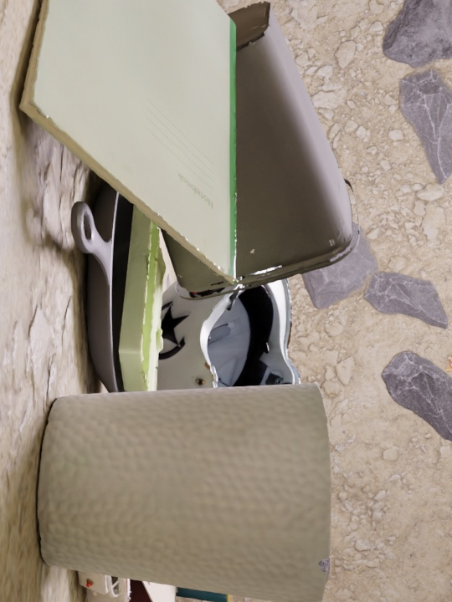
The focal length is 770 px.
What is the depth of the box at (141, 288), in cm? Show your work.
Edge pixels: (150, 219), (131, 392)
Actual span ≈ 15.5 cm
Span in pixels = √((150 − 131)² + (392 − 219)²) = 174 px
Depth = focal length × actual span ÷ span in pixels = 770 × 15.5 ÷ 174 = 68.6 cm
